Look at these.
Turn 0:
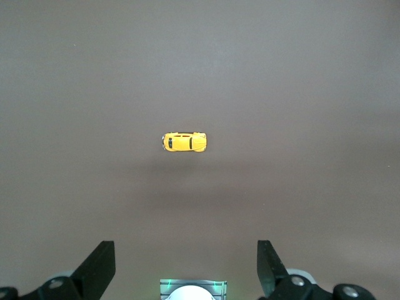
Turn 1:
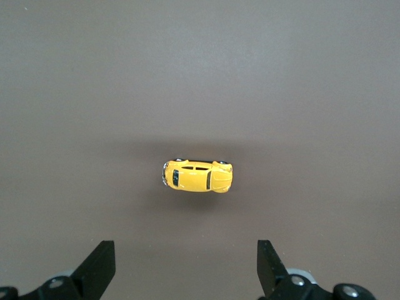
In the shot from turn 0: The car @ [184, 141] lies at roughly 58.3 cm from the camera.
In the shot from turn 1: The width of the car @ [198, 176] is 4.7 cm.
